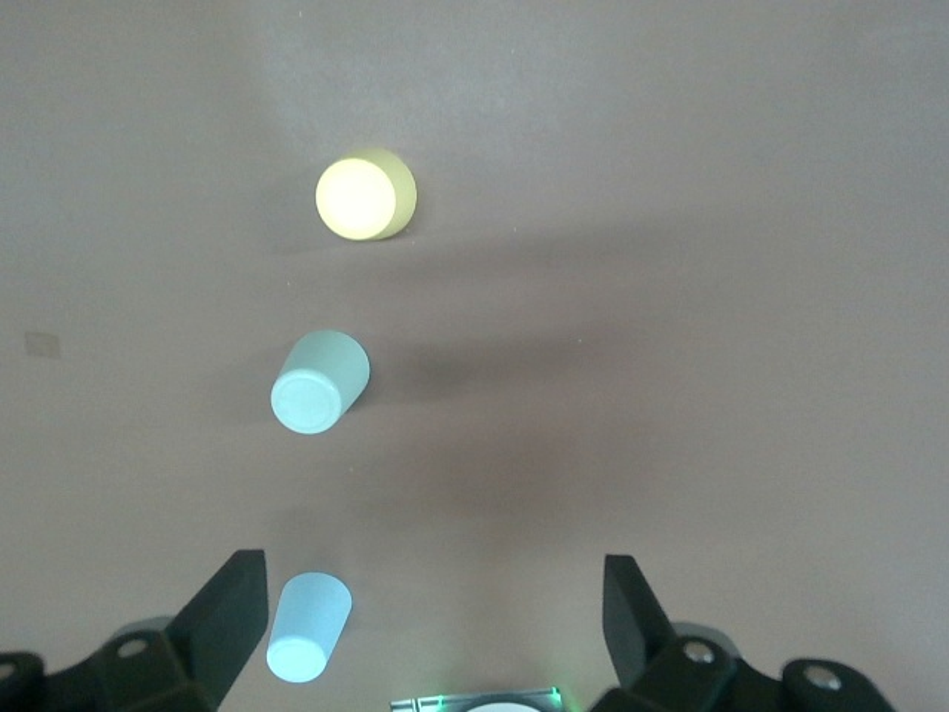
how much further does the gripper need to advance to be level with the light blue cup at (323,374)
29.0 cm.
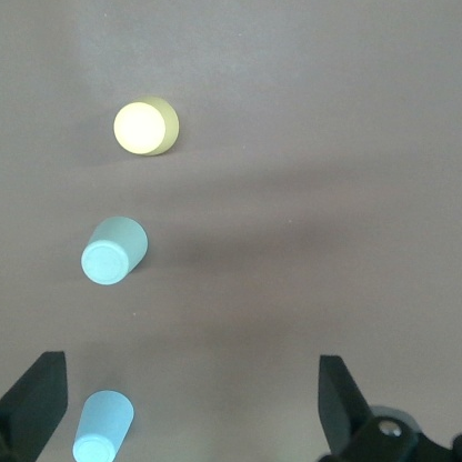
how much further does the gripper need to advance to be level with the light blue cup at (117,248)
33.7 cm.
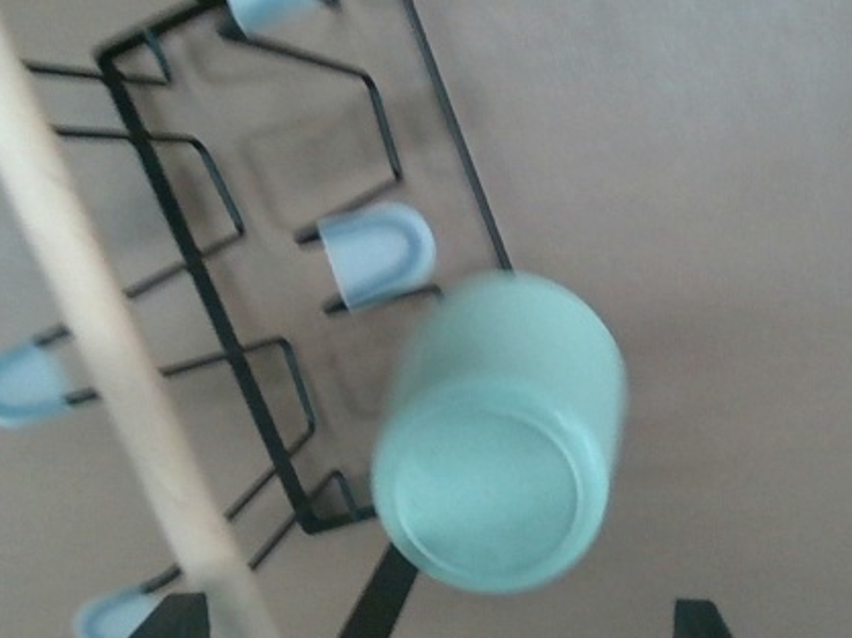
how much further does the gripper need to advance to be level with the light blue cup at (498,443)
1.6 cm.
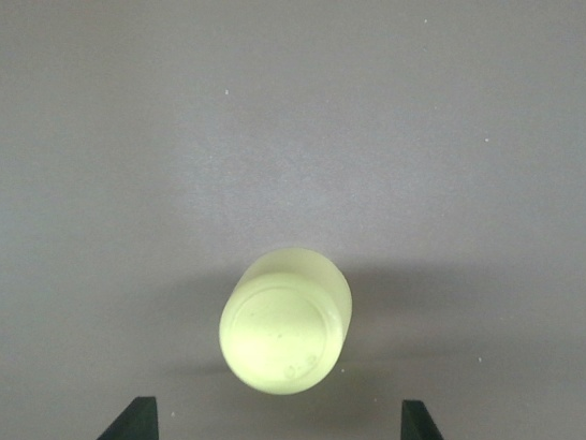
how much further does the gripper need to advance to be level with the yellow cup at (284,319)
2.5 cm.
